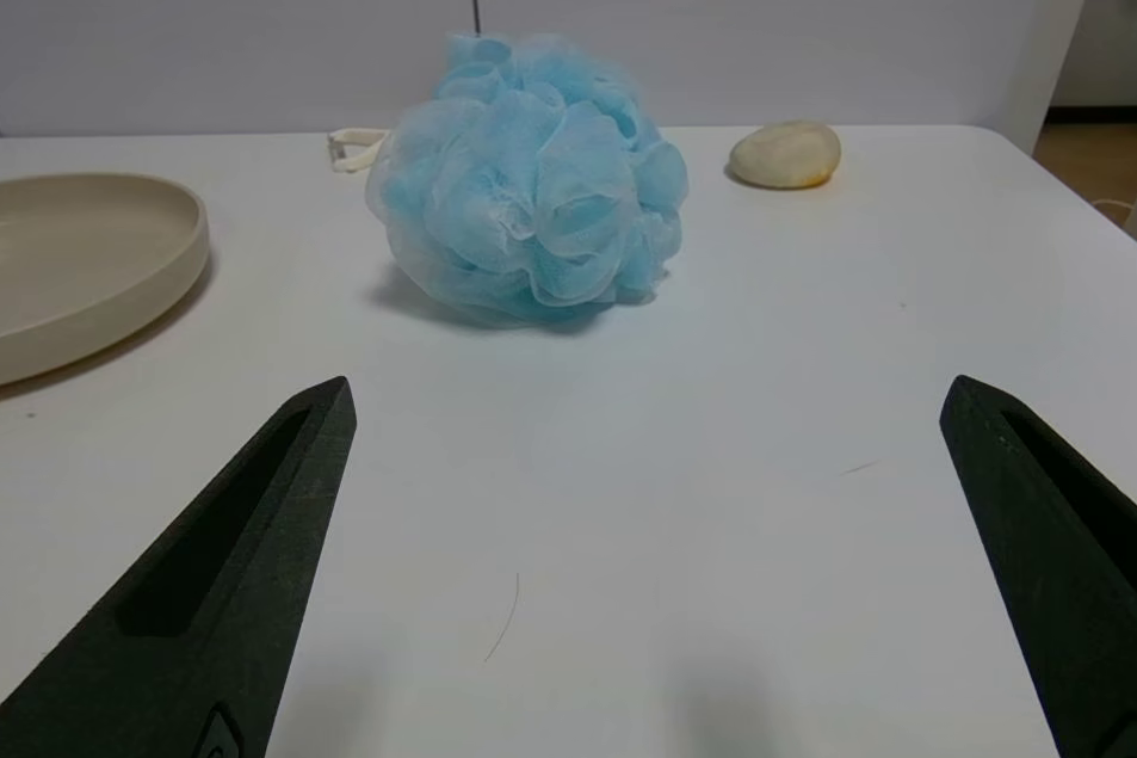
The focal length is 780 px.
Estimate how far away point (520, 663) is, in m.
0.225
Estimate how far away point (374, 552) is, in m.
0.259
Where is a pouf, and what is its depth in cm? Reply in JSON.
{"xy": [532, 179], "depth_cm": 31.5}
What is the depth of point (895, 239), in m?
0.441
